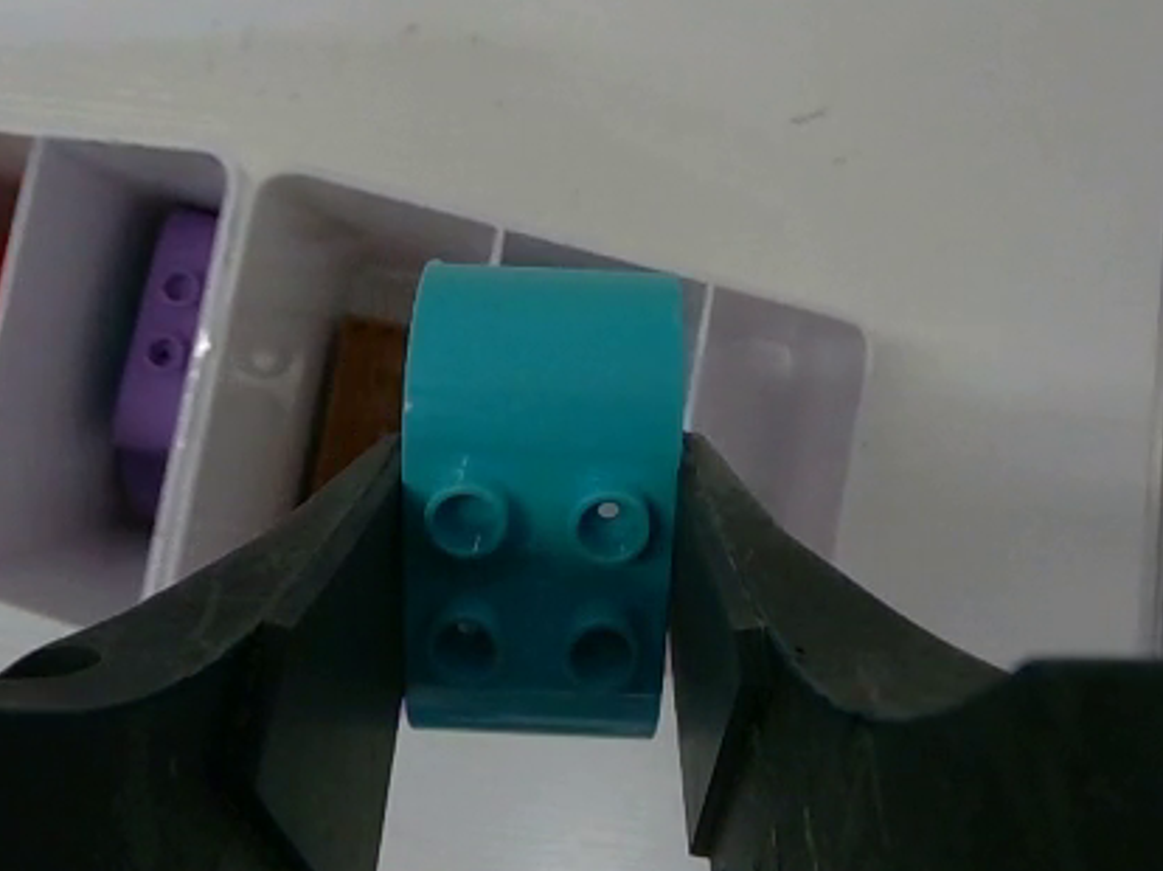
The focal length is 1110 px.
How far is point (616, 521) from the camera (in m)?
0.127
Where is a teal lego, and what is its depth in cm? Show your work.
Location: (543, 386)
Opposite edges: (530, 728), (550, 270)
Apparent size = sqrt((550 - 530)**2 + (728 - 270)**2) = 458 px
Physical size ~ 5.5 cm
Distance from the camera = focal length * physical size / apparent size = 1110 * 5.5 / 458 = 13.3 cm
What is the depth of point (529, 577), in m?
0.127
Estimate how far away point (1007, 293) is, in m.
0.358
